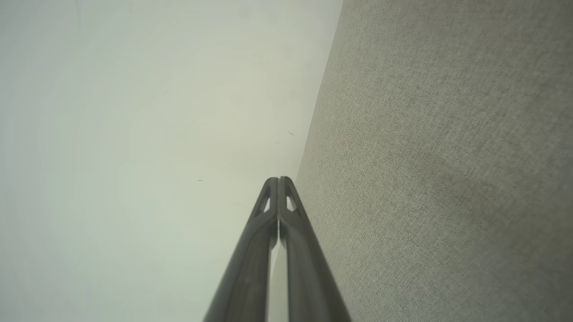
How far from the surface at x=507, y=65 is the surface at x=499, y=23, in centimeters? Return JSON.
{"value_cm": 2.8}
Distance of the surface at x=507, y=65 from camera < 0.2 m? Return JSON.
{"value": true}
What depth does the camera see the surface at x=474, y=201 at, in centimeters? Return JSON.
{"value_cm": 13.1}
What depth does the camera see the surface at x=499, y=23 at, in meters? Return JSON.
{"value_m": 0.121}
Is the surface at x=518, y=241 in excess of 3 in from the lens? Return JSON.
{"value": true}
